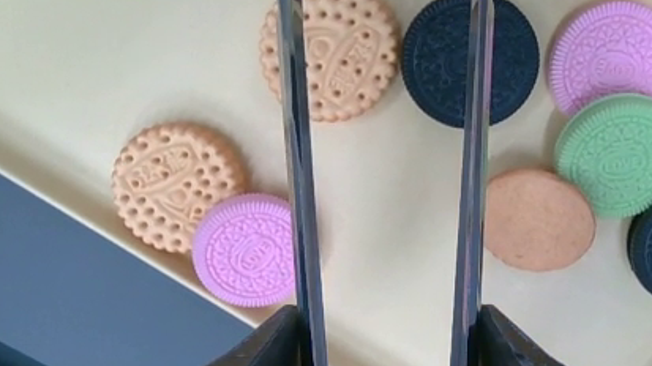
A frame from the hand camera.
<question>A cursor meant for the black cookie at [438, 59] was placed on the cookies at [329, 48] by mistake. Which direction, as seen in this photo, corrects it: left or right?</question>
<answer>Right.</answer>
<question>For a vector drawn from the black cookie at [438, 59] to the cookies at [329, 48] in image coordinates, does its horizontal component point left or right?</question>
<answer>Left.</answer>
